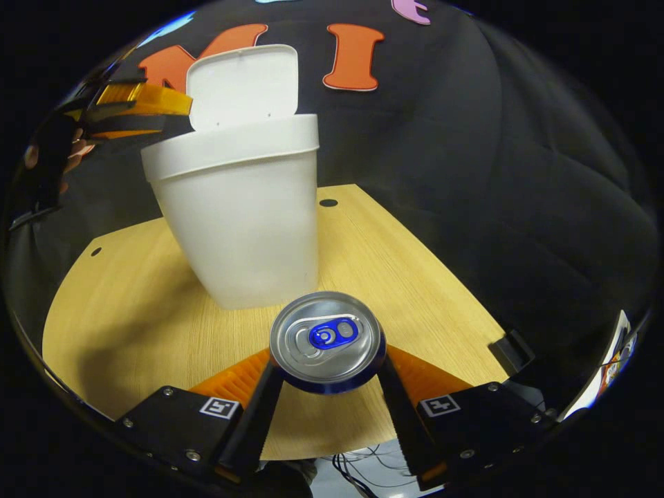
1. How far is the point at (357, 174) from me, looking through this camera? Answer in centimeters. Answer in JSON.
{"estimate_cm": 68.1}
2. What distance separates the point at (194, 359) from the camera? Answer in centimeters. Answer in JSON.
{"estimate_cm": 22.8}
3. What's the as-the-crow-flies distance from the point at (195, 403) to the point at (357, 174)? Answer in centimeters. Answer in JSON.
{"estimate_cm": 72.9}
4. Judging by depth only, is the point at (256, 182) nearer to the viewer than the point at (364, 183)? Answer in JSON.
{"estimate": true}
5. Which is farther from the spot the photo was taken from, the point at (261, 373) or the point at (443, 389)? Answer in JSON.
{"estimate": "point at (261, 373)"}
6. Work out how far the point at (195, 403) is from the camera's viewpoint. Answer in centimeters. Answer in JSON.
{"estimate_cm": 5.6}
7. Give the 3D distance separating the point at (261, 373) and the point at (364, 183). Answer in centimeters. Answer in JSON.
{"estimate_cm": 71.3}
